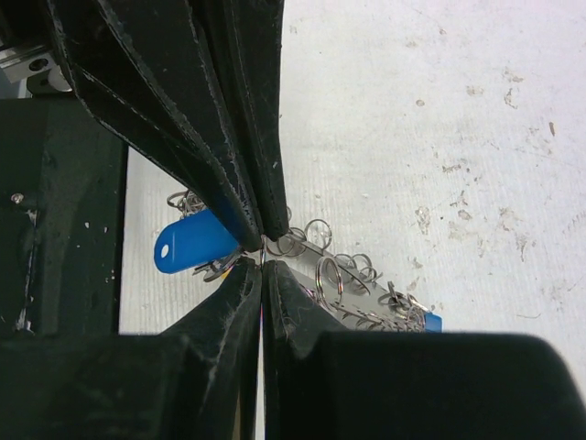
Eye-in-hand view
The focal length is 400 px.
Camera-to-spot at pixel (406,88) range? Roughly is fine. 340 mm
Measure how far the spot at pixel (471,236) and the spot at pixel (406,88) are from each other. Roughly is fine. 133 mm
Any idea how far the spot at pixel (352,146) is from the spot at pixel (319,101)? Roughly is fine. 48 mm
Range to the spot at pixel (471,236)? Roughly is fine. 307 mm
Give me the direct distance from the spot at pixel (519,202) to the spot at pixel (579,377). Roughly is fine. 129 mm
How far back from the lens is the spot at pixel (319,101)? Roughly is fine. 331 mm
